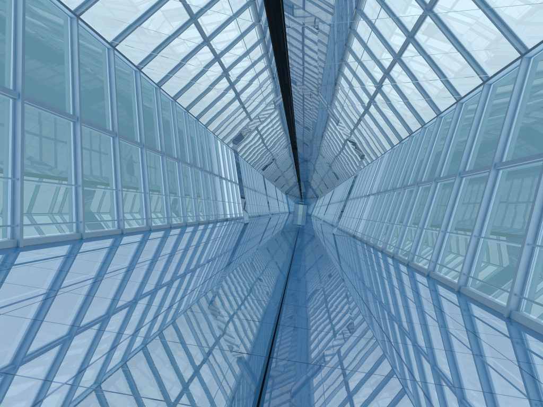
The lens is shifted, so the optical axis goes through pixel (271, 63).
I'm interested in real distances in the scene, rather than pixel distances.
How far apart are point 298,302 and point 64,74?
3800cm

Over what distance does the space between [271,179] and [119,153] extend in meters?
48.0

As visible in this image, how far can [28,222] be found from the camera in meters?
33.2

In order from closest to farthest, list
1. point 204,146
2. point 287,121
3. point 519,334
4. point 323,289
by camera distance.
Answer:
point 519,334, point 323,289, point 287,121, point 204,146

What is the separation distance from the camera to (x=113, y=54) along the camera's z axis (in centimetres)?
1174

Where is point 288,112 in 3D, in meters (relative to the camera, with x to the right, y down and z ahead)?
(0.49, 1.43, 13.24)

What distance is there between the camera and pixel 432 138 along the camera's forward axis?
14.5 meters

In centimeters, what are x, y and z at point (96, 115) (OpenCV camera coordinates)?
(-1332, 393, 3423)

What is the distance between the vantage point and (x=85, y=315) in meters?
3.61

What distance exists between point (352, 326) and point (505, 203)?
26.5 m

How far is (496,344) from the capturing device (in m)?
4.36

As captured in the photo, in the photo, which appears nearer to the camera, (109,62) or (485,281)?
(109,62)

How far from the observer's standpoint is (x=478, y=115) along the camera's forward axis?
10651 millimetres

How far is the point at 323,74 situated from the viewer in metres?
9.22

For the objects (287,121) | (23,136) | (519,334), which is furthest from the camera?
(287,121)

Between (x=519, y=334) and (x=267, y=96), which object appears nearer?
(x=519, y=334)

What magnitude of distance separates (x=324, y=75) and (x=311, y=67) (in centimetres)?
73

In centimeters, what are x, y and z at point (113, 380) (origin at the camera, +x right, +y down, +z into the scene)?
(-86, 173, 245)

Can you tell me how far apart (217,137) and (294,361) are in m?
22.7

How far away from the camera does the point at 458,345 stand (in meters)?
4.14

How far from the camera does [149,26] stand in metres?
8.80

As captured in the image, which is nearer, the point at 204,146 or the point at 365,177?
the point at 365,177

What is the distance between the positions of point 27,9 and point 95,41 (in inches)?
382
